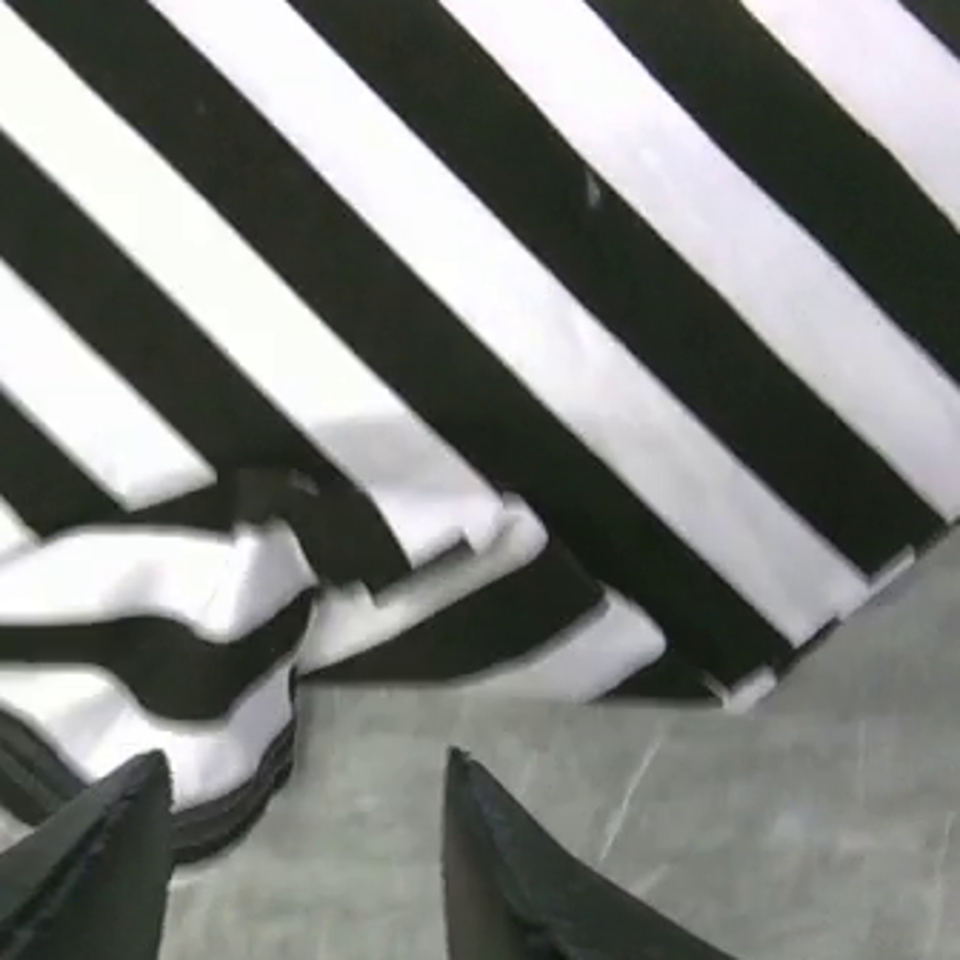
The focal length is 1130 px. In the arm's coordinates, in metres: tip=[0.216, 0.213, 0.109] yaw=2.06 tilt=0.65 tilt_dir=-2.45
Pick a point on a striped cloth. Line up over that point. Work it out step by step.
Striped cloth: pixel (44, 364)
Spot straight below the gripper: (380, 643)
Gap right in the picture ≈ -0.075 m
Gap up in the picture ≈ 0.056 m
Picture right, in the arm's axes = (cos(yaw), sin(yaw)) = (cos(2.06), sin(2.06)) = (-0.470, 0.883)
Picture up, in the arm's axes = (-sin(yaw), cos(yaw)) = (-0.883, -0.470)
Move = gap right · picture right + gap up · picture up = -0.075 · (-0.470, 0.883) + 0.056 · (-0.883, -0.470) = (-0.014, -0.093) m
New position = tip + move = (0.216, 0.213) + (-0.014, -0.093) = (0.202, 0.120) m
Length of the move = √((-0.014)² + (-0.093)²) = 0.094 m
Lined up before the move (within 0.02 m)? 0.094 ≥ 0.02, so no
